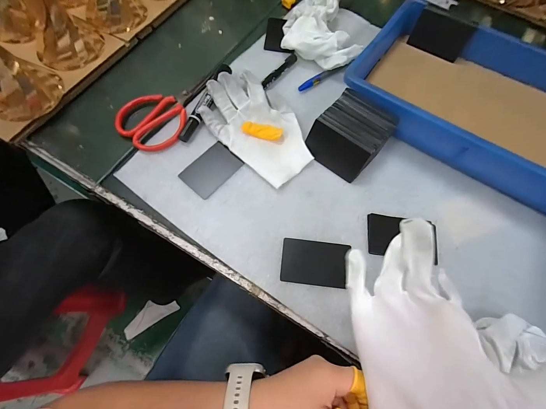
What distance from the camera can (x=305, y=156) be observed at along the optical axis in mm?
374

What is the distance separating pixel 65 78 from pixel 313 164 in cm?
37.6

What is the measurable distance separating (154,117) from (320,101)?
0.25m

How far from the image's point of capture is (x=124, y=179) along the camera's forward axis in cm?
35.7

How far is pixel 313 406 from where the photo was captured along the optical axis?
8.51 inches

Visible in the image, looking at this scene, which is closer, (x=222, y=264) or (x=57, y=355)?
(x=222, y=264)

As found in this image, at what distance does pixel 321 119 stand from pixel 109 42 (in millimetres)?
351

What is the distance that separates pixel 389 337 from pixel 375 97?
11.53 inches

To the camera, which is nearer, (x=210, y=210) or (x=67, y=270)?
(x=210, y=210)

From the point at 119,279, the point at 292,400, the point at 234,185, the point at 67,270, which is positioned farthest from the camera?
the point at 119,279

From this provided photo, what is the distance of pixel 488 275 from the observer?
0.33m

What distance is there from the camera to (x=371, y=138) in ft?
1.13

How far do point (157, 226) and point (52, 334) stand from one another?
0.93 metres

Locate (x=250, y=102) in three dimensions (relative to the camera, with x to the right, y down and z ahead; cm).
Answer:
(-3.3, -14.8, 39.2)

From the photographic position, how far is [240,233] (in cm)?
34.2

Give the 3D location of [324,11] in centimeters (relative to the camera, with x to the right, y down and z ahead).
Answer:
(8.5, -31.8, 44.9)

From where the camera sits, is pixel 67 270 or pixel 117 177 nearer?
pixel 117 177

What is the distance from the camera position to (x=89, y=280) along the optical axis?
48.4 cm

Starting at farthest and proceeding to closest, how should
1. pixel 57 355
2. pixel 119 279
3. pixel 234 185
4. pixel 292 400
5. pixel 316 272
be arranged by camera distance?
1. pixel 57 355
2. pixel 119 279
3. pixel 234 185
4. pixel 316 272
5. pixel 292 400

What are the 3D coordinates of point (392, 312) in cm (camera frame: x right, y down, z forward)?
(10.0, 9.1, 22.9)

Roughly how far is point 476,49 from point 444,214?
0.961 feet

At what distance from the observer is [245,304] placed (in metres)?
0.47

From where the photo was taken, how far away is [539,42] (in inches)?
20.59
